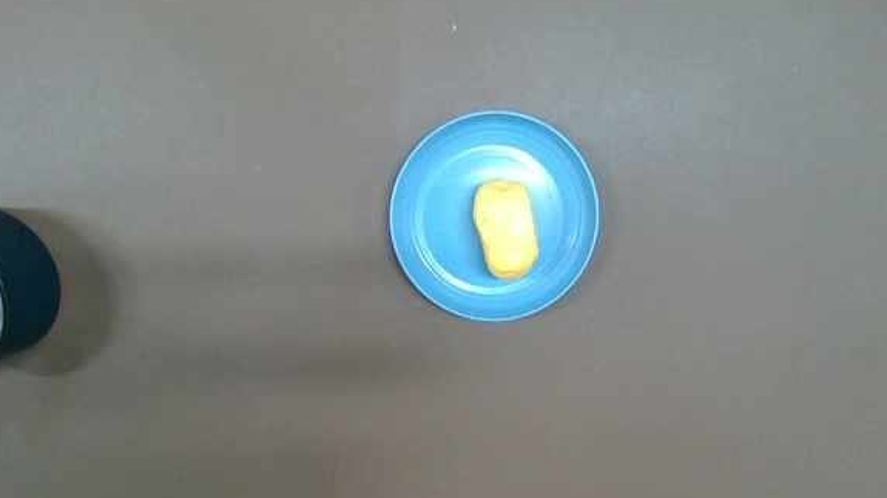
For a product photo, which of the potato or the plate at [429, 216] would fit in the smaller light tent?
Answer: The potato.
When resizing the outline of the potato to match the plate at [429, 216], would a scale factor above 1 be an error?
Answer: No.
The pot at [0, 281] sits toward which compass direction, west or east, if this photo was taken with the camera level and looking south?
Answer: East.
